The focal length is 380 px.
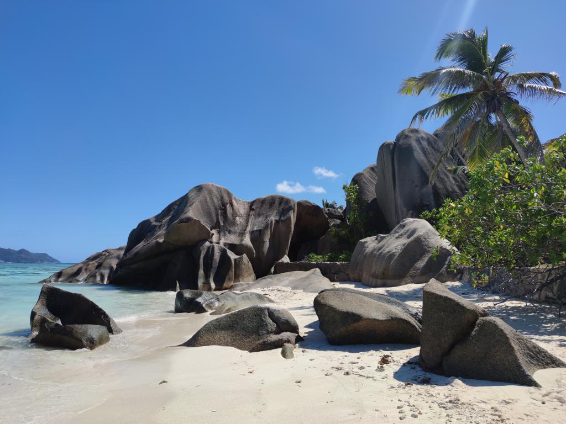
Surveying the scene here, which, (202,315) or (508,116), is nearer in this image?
(202,315)

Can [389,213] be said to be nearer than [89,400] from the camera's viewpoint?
No

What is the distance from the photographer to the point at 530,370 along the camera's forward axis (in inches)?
125

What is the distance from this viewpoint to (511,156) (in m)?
5.85

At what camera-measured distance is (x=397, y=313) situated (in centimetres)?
467

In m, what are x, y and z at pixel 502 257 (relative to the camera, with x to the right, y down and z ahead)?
(3.41, 0.71, 5.93)

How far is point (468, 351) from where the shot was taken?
3381 millimetres

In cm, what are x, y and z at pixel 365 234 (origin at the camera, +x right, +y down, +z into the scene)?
(459, 128, 2134)

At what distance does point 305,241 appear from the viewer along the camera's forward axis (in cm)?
2588

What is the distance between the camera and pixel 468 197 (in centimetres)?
659

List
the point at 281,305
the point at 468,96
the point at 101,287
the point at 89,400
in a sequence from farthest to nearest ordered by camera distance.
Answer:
the point at 101,287 → the point at 468,96 → the point at 281,305 → the point at 89,400

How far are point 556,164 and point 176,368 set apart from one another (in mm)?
6428

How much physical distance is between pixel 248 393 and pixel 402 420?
1272 mm

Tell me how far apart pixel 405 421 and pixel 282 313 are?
113 inches

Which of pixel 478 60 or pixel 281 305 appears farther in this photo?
pixel 478 60

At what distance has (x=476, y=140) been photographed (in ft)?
46.4

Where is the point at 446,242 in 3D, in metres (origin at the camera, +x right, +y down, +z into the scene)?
(4.55, 0.85, 10.59)

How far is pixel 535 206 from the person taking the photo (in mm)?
5168

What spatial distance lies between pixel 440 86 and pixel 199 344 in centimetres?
1304

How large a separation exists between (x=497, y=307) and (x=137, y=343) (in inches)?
235

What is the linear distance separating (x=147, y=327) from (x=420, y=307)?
533 cm

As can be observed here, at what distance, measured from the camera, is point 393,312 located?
4.70 metres

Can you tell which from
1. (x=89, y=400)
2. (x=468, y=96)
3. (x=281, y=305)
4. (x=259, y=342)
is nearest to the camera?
(x=89, y=400)
